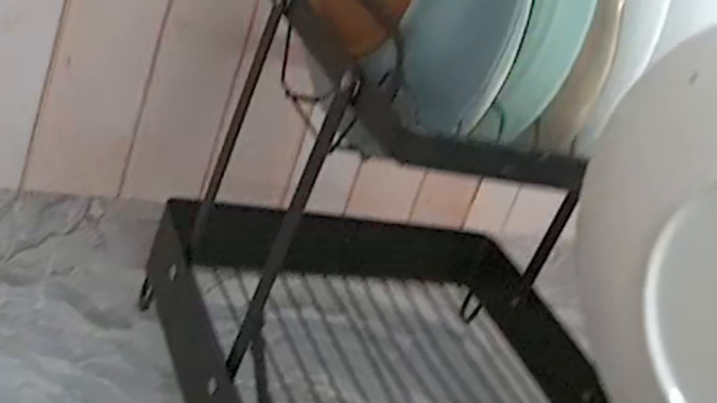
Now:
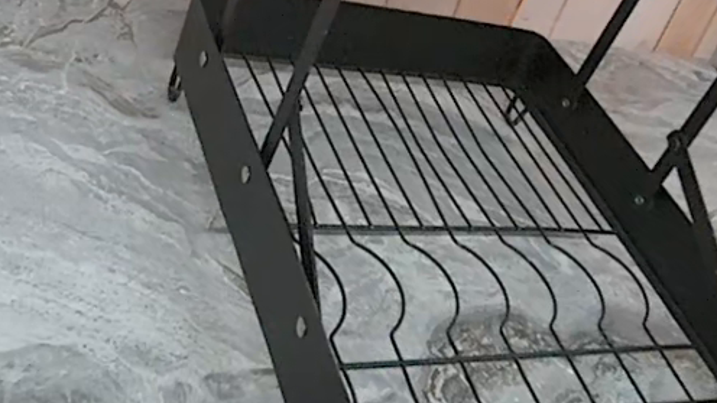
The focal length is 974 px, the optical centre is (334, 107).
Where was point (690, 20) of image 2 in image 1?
hidden
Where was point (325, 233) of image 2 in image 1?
out of view
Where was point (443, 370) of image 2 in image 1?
out of view
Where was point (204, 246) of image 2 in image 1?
out of view
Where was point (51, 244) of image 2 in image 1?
out of view
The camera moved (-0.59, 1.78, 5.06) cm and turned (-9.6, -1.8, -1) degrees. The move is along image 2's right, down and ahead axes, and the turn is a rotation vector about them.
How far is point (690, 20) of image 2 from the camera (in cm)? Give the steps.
In image 1: hidden, so can't triangulate
Depth by eye ≈ 98.0 cm
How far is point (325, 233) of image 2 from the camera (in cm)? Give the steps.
In image 1: out of view, so can't triangulate
Depth by eye ≈ 57.0 cm
